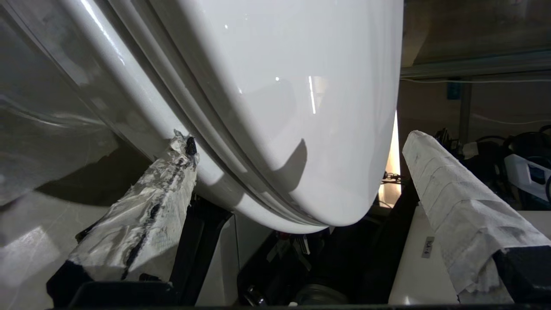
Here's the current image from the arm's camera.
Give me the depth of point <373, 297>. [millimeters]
337 millimeters
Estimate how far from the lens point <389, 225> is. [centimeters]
40.2 centimeters
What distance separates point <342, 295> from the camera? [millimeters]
383 millimeters
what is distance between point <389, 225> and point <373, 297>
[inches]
4.2 inches
